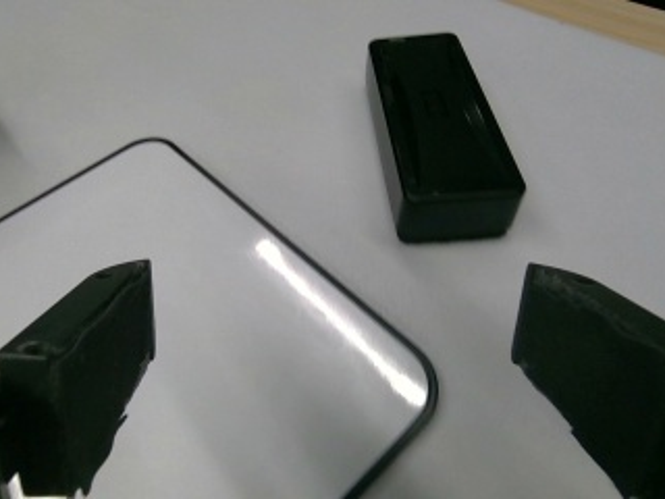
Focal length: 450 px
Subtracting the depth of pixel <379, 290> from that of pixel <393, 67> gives 46 millimetres.
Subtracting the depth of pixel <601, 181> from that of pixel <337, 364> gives -56 millimetres.
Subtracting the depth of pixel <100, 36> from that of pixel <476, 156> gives -129 millimetres.
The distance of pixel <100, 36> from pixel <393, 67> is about 234 millimetres.
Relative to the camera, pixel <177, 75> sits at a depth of 286 millimetres.
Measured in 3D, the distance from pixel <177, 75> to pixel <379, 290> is 202 millimetres.
